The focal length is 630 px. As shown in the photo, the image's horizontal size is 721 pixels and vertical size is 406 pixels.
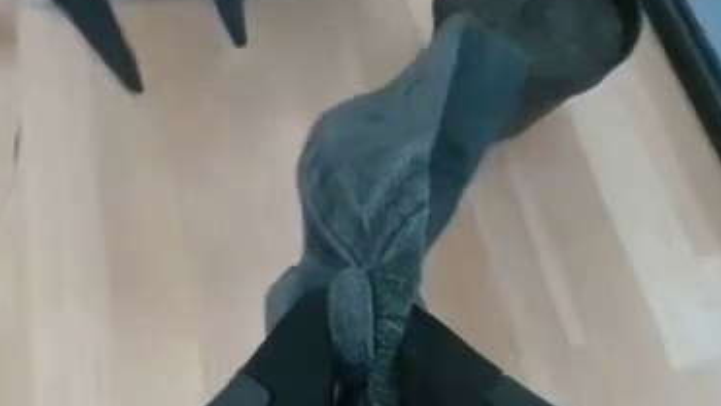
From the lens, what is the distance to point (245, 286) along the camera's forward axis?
377 mm

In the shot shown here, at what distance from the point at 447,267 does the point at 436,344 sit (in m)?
0.325

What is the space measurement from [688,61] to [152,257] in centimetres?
42.2

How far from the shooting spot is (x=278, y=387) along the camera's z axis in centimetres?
7.1

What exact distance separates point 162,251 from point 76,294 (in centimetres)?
5.6

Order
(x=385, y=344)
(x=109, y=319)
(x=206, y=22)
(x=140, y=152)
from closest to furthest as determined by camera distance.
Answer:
(x=385, y=344) < (x=109, y=319) < (x=140, y=152) < (x=206, y=22)

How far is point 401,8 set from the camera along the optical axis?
0.499 meters

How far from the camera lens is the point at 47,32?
0.431 metres

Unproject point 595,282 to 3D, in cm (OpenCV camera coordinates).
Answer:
(14.9, 5.2, 42.2)

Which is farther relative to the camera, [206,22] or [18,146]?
[206,22]

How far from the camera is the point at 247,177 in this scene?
1.341ft

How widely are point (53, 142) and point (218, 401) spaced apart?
38.0 cm

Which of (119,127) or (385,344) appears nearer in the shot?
(385,344)

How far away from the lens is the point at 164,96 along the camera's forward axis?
425mm

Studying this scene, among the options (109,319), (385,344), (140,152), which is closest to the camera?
(385,344)

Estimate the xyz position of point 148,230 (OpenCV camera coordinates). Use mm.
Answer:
(-132, 17, 380)

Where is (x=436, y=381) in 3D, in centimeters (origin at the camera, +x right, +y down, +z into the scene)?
(0.9, 2.1, 7.4)

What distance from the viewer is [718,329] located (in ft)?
1.384

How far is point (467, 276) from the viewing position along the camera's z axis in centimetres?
40.7

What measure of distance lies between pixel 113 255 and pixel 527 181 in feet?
0.915

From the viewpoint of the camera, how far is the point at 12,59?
0.416 m

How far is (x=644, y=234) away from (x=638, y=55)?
0.156 m
